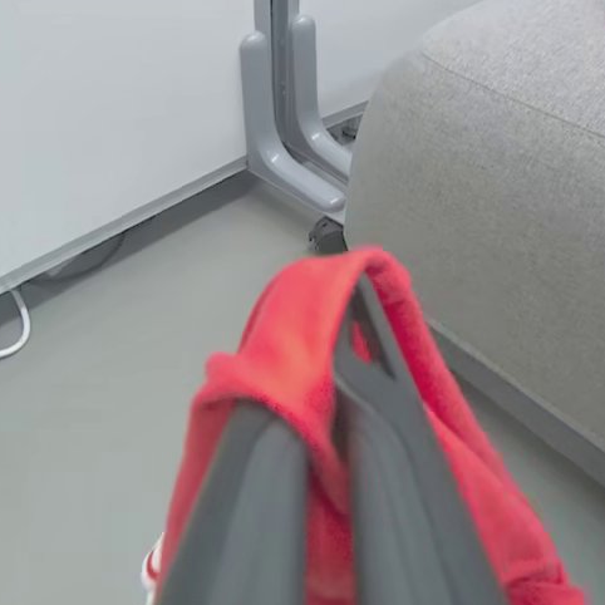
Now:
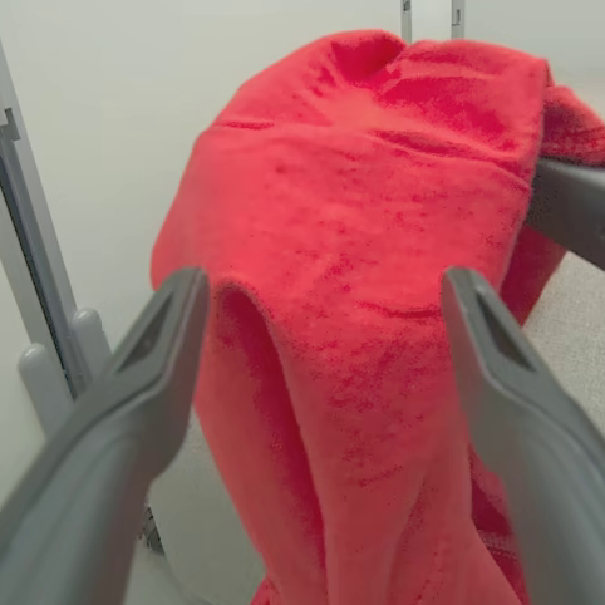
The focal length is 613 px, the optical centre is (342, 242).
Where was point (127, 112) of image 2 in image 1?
out of view
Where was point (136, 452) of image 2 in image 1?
on the gripper
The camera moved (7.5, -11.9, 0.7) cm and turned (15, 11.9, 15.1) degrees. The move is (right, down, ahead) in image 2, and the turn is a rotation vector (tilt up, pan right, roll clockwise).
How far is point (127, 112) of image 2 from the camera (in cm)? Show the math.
Match in image 1: out of view, so can't triangulate
Estimated depth ≈ 77.8 cm
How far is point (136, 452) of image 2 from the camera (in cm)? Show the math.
Match in image 1: it moves with the camera, so can't triangulate
Estimated depth ≈ 7.7 cm
